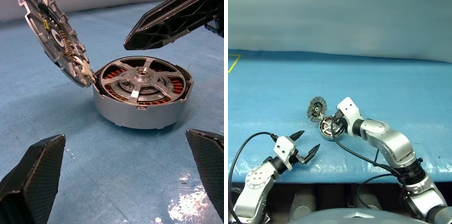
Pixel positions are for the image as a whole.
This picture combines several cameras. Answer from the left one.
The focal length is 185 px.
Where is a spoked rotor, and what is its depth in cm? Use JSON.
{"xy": [143, 84], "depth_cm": 16.4}
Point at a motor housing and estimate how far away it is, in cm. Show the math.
Position in the image: (141, 114)
Edges: (93, 84), (186, 99)
Size in the image = √((186 - 93)² + (99 - 84)²) = 94 px
True size ≈ 8.1 cm
Depth = focal length · true size / size in the image = 185 · 8.1 / 94 = 15.9 cm
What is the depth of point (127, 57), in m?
0.197
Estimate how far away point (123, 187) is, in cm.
12.7
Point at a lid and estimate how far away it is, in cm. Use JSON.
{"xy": [57, 39], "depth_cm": 14.5}
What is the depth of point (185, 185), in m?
0.128
